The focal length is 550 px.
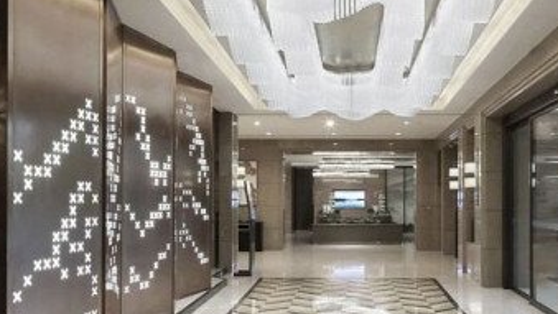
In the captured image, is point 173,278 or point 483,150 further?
point 483,150

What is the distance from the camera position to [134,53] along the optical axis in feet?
19.6

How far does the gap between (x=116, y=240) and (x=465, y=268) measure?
282 inches

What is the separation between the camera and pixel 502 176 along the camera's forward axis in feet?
28.0

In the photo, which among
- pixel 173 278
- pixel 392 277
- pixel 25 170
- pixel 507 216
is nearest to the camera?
pixel 25 170

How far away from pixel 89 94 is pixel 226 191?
6295 millimetres

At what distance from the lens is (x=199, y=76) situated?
7.82m

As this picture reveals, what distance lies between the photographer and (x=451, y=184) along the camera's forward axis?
38.6 feet

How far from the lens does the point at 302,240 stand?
19276 mm

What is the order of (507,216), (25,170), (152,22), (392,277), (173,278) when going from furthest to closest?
(392,277), (507,216), (173,278), (152,22), (25,170)

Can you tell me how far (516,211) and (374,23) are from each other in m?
3.96

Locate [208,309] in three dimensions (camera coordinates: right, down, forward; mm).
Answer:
(-898, 1991, 7208)

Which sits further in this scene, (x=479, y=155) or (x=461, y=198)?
(x=461, y=198)

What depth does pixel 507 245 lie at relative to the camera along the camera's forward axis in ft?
27.6

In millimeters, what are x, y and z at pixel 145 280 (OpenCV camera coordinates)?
(-1419, 1344, 6116)

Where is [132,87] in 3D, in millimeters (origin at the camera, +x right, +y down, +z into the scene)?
(-1474, -697, 5940)

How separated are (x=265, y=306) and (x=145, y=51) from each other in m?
3.63

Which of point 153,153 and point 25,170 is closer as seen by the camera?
point 25,170

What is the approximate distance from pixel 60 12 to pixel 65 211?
146cm

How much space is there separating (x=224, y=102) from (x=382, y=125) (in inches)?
165

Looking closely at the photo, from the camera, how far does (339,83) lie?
26.1 feet

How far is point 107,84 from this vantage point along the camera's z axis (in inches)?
196

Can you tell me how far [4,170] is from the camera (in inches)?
151
